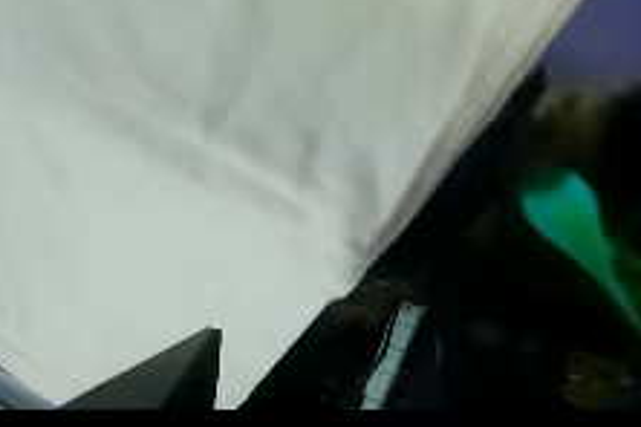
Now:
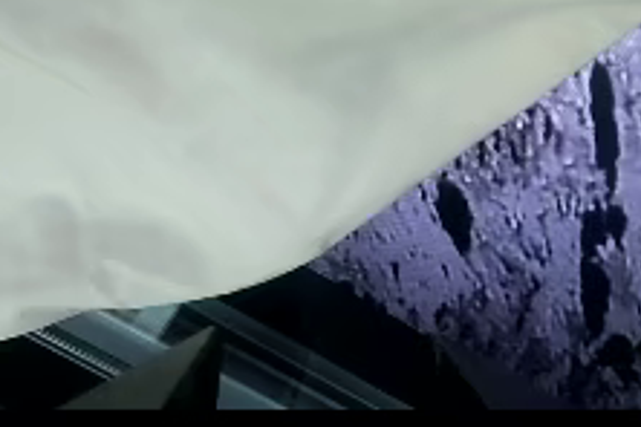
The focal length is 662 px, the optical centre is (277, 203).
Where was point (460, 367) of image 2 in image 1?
on the gripper
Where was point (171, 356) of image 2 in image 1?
on the gripper
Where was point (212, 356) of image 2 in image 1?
on the gripper
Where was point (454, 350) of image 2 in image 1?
on the gripper
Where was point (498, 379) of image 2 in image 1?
on the gripper
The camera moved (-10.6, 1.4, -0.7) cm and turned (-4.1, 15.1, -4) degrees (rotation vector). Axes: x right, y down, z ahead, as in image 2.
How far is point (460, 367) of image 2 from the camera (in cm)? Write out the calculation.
In image 1: it moves with the camera, so can't triangulate
Depth ≈ 14.1 cm
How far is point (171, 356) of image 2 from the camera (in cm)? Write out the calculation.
In image 1: it moves with the camera, so can't triangulate
Depth ≈ 14.2 cm
